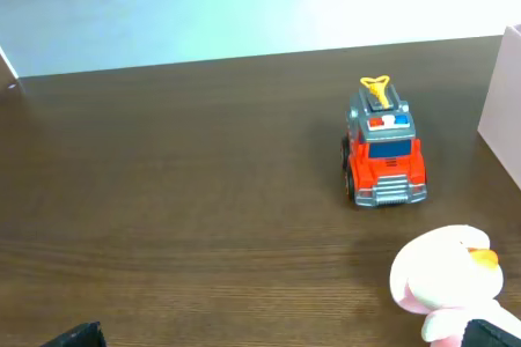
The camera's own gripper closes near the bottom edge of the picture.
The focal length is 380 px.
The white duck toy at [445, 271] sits fifteen centimetres from the gripper's fingertips.
